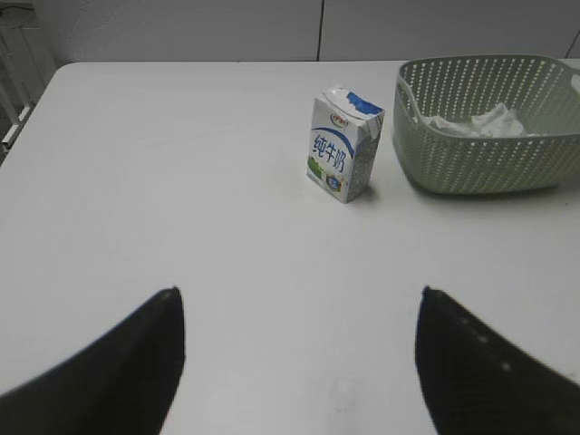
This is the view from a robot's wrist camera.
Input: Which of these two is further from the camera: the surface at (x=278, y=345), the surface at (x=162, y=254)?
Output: the surface at (x=162, y=254)
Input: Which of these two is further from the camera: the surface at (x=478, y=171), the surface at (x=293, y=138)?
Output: the surface at (x=293, y=138)
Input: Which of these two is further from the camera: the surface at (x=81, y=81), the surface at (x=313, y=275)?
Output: the surface at (x=81, y=81)
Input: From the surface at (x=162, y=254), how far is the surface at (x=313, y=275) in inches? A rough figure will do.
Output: 6 inches
